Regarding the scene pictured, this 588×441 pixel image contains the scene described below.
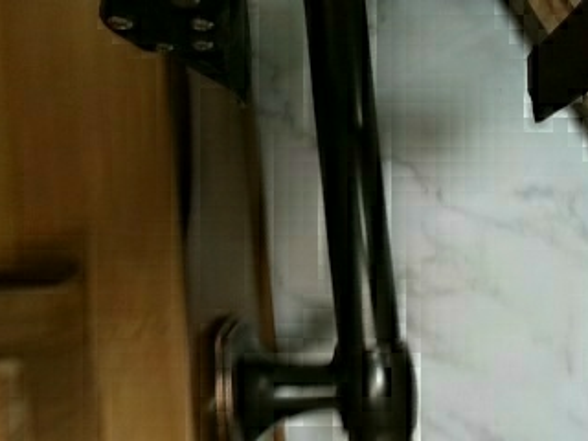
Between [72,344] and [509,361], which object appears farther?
[509,361]

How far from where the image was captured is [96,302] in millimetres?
156

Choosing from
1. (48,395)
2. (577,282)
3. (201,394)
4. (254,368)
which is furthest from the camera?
(577,282)

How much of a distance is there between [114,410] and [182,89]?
0.094m

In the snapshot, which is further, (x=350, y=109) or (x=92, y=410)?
(x=350, y=109)

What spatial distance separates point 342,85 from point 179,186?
0.230ft

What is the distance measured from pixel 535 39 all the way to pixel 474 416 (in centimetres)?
17.2

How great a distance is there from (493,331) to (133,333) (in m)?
0.174

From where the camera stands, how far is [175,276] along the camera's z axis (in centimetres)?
15.3

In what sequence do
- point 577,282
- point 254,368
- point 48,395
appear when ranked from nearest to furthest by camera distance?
point 48,395, point 254,368, point 577,282

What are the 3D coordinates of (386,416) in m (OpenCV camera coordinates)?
(0.030, 0.063, 0.184)

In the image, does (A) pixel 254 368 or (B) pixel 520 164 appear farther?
(B) pixel 520 164

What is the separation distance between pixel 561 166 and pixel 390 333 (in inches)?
5.09

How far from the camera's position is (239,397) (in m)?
0.183

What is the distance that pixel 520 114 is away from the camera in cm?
26.4

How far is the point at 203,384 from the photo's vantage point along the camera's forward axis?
6.50 inches

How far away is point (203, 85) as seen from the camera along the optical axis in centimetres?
19.3

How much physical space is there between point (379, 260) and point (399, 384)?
4.1 centimetres

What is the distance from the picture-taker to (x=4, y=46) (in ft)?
0.542

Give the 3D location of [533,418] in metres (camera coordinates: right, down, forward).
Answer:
(0.107, 0.088, 0.258)

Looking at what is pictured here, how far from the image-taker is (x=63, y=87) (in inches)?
6.34

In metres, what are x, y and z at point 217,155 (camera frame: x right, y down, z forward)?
(-0.028, -0.024, 0.207)

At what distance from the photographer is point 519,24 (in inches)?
10.43
